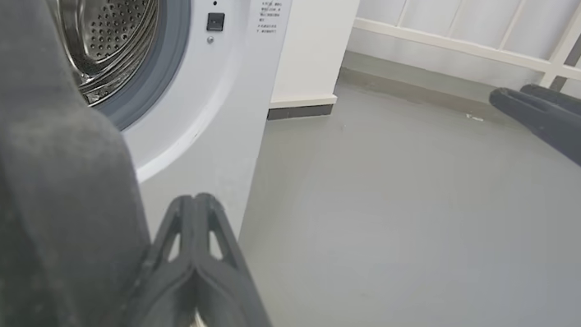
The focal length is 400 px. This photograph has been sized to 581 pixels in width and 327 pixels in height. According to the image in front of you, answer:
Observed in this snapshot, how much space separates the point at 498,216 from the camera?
1.160 m

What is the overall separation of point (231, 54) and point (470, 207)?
0.879 m

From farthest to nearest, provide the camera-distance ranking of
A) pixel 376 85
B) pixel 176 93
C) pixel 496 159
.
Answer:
1. pixel 376 85
2. pixel 496 159
3. pixel 176 93

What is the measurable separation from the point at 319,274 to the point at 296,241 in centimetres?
9.4

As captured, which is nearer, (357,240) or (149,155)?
(149,155)

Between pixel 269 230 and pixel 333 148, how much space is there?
17.93 inches

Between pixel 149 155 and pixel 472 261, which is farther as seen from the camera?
pixel 472 261

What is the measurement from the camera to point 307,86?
53.84 inches

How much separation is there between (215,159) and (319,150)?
0.675m

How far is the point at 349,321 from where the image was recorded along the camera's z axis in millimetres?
749

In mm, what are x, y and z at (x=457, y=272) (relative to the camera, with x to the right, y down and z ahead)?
(352, 237, 932)

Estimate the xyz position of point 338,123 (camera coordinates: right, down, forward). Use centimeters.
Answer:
(15.2, -13.2, 142.0)

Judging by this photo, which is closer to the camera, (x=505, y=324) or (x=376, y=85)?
(x=505, y=324)

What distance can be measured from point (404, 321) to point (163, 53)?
0.637 meters

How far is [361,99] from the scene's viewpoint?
1.616m

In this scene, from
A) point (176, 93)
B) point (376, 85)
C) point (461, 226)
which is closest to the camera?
point (176, 93)

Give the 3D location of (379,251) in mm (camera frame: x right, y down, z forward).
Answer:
(189, 196, 927)

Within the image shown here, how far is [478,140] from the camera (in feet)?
5.039

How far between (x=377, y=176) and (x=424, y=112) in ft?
1.857

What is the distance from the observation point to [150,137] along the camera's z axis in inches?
21.17

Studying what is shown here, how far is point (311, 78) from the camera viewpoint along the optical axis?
135.8cm

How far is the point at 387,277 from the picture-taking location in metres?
0.868

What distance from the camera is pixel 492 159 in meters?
1.407
